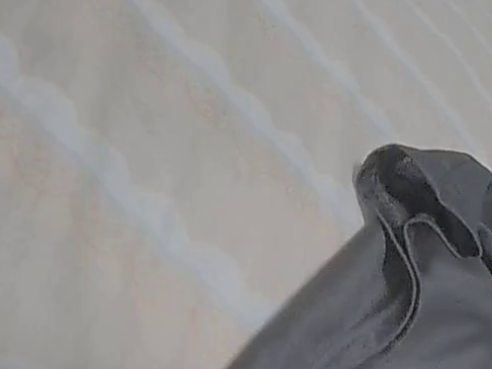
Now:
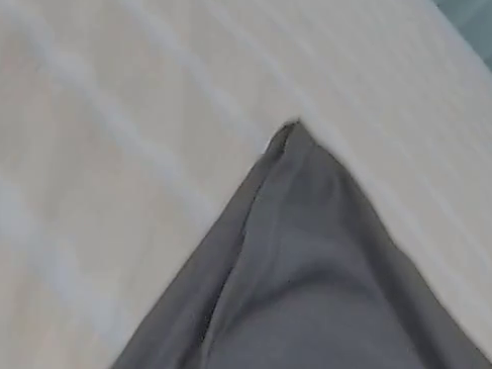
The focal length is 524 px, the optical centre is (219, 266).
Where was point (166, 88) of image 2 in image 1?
out of view
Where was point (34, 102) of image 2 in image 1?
[80, 13]
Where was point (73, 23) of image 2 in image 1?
out of view
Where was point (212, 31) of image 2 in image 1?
out of view
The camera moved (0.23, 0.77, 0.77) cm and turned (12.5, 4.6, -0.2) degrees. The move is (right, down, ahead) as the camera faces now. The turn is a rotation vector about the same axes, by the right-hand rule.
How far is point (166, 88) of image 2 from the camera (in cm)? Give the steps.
Same point in image 1: out of view, so can't triangulate
Estimated depth ≈ 25.3 cm
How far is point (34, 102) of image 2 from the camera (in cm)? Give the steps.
Same point in image 1: (80, 13)
Lens distortion: too large to triangulate
Estimated depth ≈ 19.6 cm
